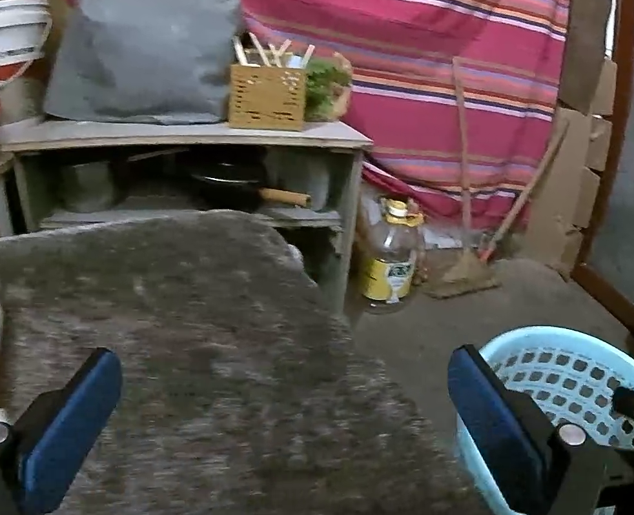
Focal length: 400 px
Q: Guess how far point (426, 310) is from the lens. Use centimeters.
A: about 124.2 cm
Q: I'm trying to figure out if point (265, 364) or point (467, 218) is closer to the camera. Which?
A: point (265, 364)
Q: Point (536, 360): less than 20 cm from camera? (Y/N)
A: N
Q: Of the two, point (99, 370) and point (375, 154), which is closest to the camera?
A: point (99, 370)
